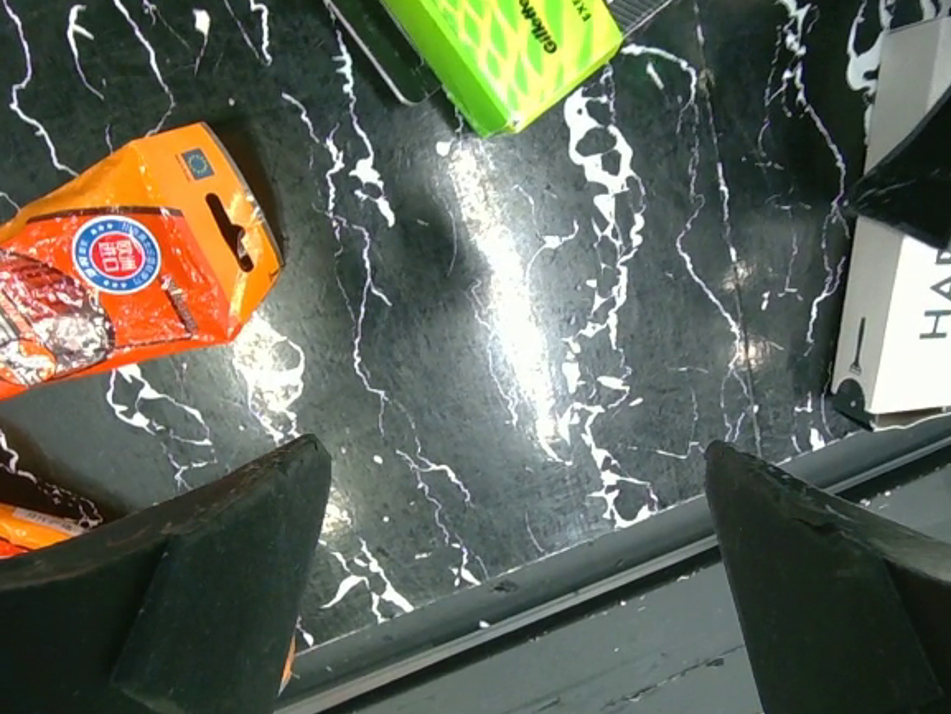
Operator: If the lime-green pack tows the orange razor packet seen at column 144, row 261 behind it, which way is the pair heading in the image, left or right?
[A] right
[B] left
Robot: [A] right
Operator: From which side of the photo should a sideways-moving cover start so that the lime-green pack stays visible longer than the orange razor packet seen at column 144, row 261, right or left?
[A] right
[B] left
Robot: [B] left
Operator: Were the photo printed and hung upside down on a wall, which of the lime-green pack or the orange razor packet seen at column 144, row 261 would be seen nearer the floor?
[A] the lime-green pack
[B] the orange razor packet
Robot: [A] the lime-green pack
